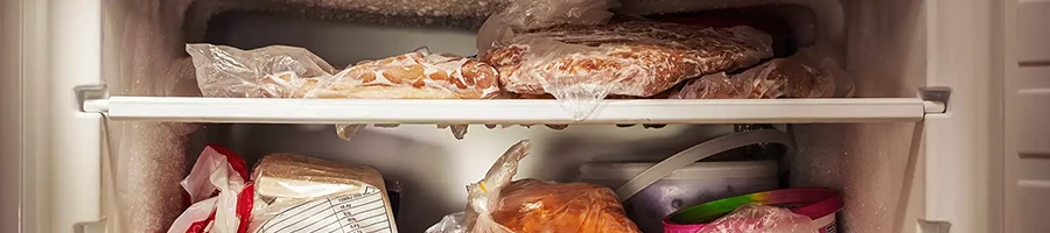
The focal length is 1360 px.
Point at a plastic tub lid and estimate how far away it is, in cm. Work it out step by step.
Position in the image: (680, 173)
Endpoints: (580, 173), (776, 168)
Size in the image = √((776 - 580)² + (173 - 168)²) = 196 px
Real size ≈ 12.5 cm
Distance from the camera = focal length × real size / size in the image = 1360 × 12.5 / 196 = 86.7 cm
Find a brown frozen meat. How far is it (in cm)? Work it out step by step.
Position in the image: (623, 56)
Endpoints: (485, 61), (768, 47)
Size in the image = √((768 - 485)² + (61 - 47)²) = 283 px
Real size ≈ 15.6 cm
Distance from the camera = focal length × real size / size in the image = 1360 × 15.6 / 283 = 75.0 cm
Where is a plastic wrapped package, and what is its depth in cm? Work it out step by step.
Position in the image: (341, 84)
Endpoints: (198, 70), (495, 82)
Size in the image = √((495 - 198)² + (82 - 70)²) = 297 px
Real size ≈ 16.3 cm
Distance from the camera = focal length × real size / size in the image = 1360 × 16.3 / 297 = 74.6 cm
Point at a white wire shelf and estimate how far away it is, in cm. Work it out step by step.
Position in the image: (504, 108)
Endpoints: (84, 108), (942, 108)
Size in the image = 942 - 84 = 858 px
Real size ≈ 43.6 cm
Distance from the camera = focal length × real size / size in the image = 1360 × 43.6 / 858 = 69.1 cm
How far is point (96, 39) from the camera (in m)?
0.692
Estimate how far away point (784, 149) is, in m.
0.933
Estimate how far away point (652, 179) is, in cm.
85.8
